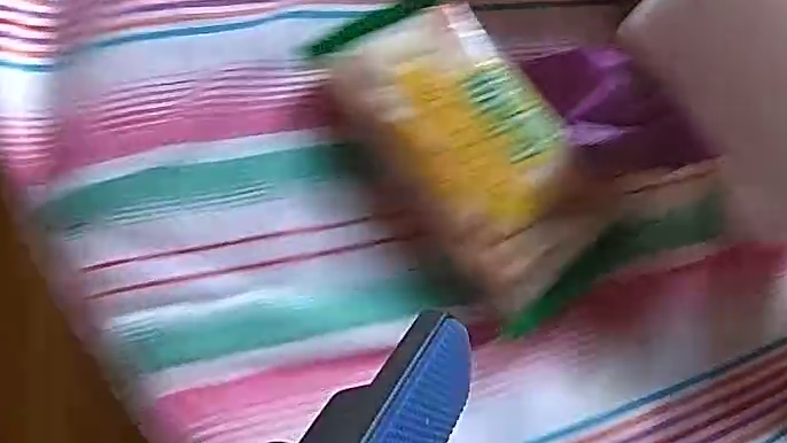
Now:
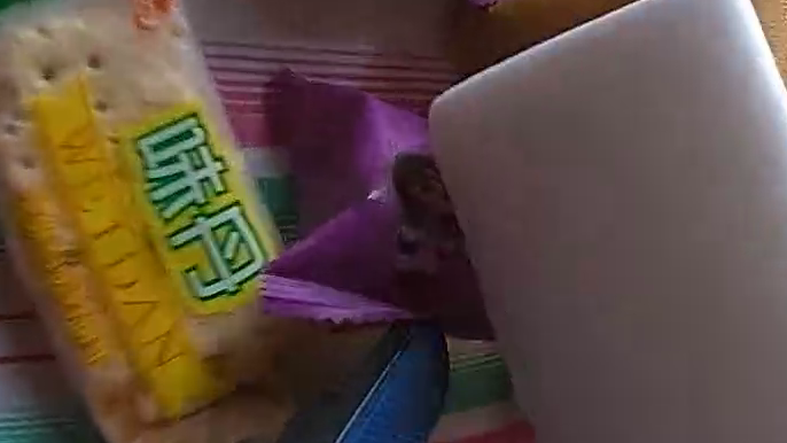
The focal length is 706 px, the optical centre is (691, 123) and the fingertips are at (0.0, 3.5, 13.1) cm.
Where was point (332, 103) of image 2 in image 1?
[562, 59]
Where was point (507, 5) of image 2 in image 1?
out of view
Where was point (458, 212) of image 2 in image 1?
[657, 79]
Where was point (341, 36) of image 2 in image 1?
[555, 36]
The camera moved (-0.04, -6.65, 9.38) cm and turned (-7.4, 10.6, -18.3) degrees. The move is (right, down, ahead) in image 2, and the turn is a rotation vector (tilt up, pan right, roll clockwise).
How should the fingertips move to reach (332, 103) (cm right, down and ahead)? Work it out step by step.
Same point in image 1: (562, 59)
Lens distortion: noticeable, but triangulation still works here
Corrected for the turn = (562, 59) rotated by (7.4, -10.6, 18.3) degrees = (462, -101)
Disparity in y = -101 - 103 = -204 px
Pixels from centre = -101 - 123 = -224 px
Depth = (focal length * move down - pixels from centre * move ahead) / disparity = (706 * (-6.65) - (-224) * 9.38) / (-204) = (-4694.9 - (-2101.12)) / (-204) = -2593.78 / (-204) = 12.7 cm
Right of the camera: about -7.1 cm
Down from the camera: about -0.4 cm
From the fingertips = (right, down, depth) - fingertips = (-7.1, -0.4, 12.7) - (0.0, 3.5, 13.1) = (-7.1, -3.9, -0.4) cm
Between the fingers? no
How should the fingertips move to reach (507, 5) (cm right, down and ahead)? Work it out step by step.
Same point in image 1: out of view, so can't triangulate
Estimated depth: about 15.0 cm
Right of the camera = (x - centre x) * depth / focal length = (507 - 691) * 15.0 / 706 = -3.9 cm
Down from the camera = (y - centre y) * depth / focal length = (5 - 123) * 15.0 / 706 = -2.5 cm
From the fingertips = (right, down, depth) - fingertips = (-3.9, -2.5, 15.0) - (0.0, 3.5, 13.1) = (-3.9, -6.0, 1.9) cm
Between the fingers? no
